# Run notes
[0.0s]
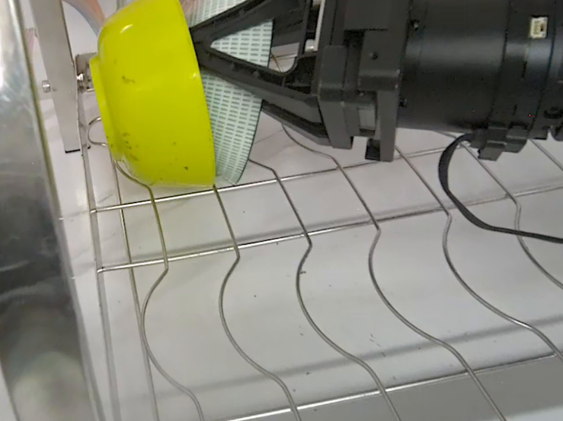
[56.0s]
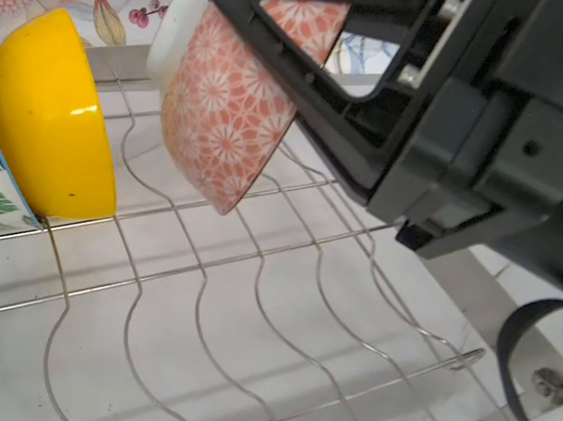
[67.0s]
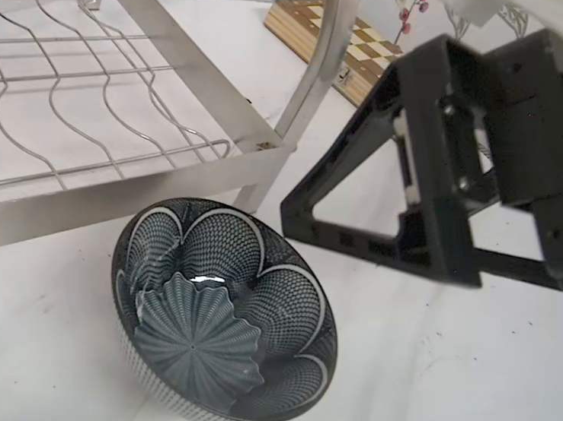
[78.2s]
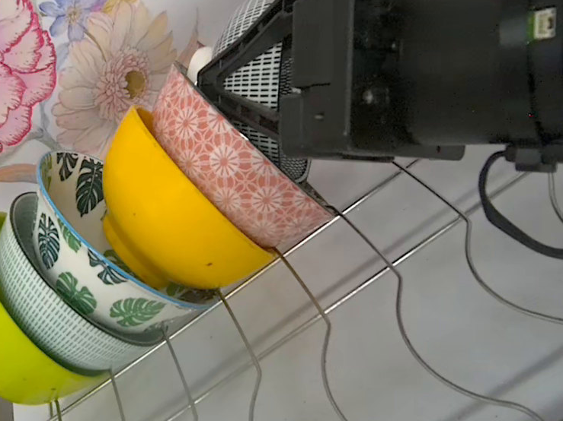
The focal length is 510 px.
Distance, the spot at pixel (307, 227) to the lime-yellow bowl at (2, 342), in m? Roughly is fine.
0.16 metres.

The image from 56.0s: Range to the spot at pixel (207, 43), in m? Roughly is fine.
0.18 metres.

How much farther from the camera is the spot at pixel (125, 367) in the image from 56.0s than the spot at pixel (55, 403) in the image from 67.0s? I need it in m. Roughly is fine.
0.04 metres.

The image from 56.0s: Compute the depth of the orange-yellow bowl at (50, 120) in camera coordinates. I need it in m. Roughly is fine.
0.22 metres.

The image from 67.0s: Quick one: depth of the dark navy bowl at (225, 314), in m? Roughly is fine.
0.30 metres.

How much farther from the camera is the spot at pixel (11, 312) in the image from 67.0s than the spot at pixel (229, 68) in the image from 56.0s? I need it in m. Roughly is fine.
0.07 metres.

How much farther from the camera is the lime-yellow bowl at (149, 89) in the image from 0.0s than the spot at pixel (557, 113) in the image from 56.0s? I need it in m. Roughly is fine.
0.12 metres.

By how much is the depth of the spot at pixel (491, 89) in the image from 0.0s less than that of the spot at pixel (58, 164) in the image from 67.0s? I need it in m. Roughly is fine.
0.11 metres.

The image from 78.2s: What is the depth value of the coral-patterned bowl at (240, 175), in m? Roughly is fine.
0.24 metres.

